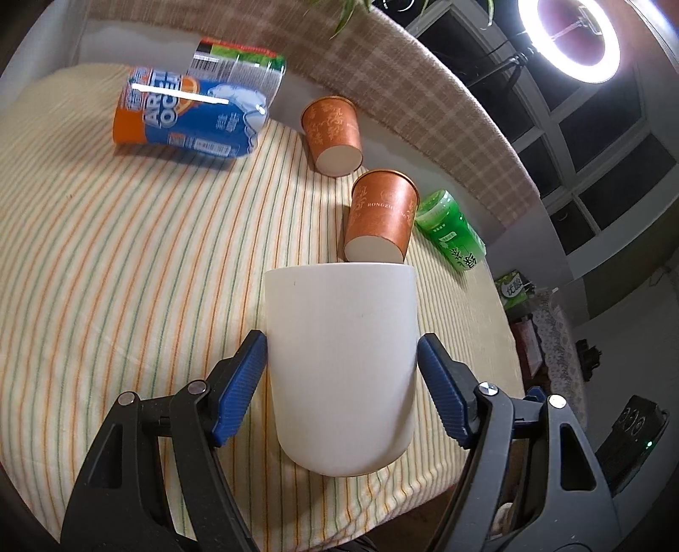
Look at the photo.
<question>What is the depth value of the surface at column 280, row 239 in cm? Number only.</question>
<answer>20.2</answer>
<question>Camera-to-plain white cup located at column 344, row 361 range in cm? Number only.</question>
<answer>9.0</answer>
<question>What's the range from the camera to the blue-and-orange bottle located at column 191, row 115 in cm? Number only.</question>
<answer>14.0</answer>
<question>From the camera's point of view, how much farther is the surface at column 333, row 229 than the surface at column 200, row 320 in cm? Number only.</question>
<answer>11.3</answer>
<question>I need the actual distance from the blue-and-orange bottle located at column 191, row 115 to the plain white cup located at column 344, row 361, not the on-screen one. Answer in cm. Number only.</question>
<answer>18.6</answer>
